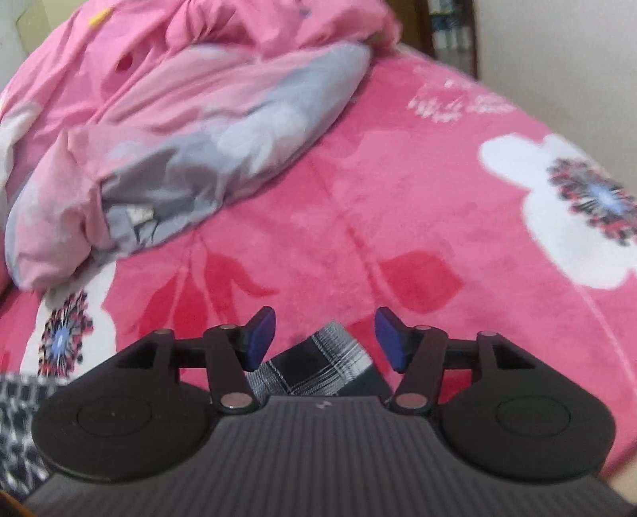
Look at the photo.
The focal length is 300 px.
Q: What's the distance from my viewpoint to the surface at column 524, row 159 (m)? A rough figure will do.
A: 0.24 metres
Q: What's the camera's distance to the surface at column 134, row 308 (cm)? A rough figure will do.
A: 23 centimetres
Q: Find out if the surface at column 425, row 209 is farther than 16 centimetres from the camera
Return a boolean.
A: true
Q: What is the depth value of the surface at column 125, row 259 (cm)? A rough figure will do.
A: 28 centimetres
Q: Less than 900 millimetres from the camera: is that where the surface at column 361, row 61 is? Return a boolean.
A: true
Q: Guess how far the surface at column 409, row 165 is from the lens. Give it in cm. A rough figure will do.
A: 26 centimetres
